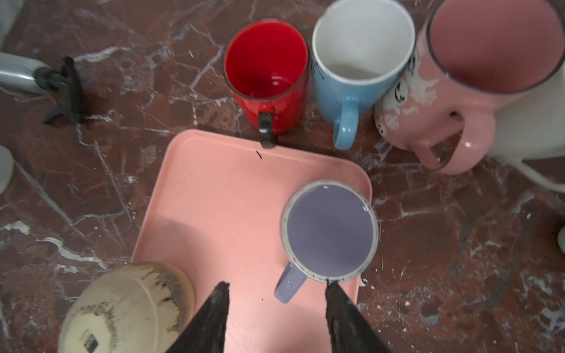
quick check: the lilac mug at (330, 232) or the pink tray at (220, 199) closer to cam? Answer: The lilac mug sits closer.
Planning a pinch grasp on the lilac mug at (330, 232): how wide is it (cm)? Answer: That'd be about 7.1 centimetres.
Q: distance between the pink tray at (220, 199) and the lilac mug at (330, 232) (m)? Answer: My estimate is 0.158 metres.
